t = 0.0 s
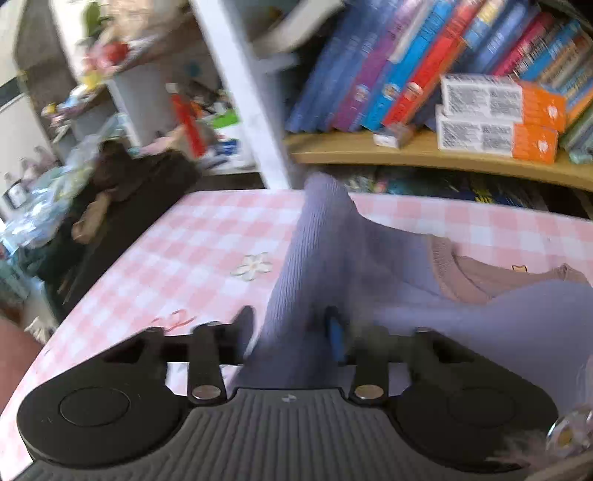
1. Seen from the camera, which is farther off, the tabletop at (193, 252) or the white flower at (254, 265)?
The tabletop.
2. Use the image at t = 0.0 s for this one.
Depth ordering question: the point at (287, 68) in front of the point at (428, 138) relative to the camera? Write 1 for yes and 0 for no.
0
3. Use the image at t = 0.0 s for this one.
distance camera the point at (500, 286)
15.4 cm.
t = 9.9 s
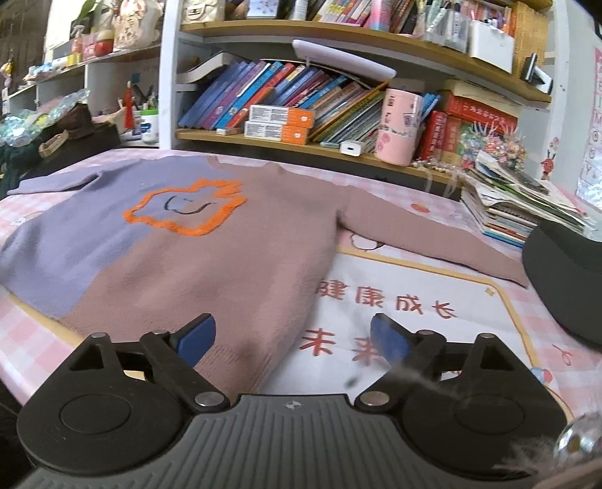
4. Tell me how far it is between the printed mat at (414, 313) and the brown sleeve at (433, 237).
17.0 cm.
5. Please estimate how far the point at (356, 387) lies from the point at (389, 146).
51.1 cm.
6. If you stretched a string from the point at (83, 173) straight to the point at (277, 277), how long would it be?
49.4 cm.
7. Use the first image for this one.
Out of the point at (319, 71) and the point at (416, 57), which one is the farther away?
The point at (319, 71).
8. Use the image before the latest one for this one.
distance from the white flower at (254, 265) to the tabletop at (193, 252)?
9.6 cm.
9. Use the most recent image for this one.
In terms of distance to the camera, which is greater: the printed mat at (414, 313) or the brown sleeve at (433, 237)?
The brown sleeve.
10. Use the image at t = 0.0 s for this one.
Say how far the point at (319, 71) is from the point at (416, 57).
13.0 cm.
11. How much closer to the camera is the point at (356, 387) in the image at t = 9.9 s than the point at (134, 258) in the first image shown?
19.4 cm.
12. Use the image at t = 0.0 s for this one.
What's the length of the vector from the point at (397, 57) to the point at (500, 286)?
26.9 cm.
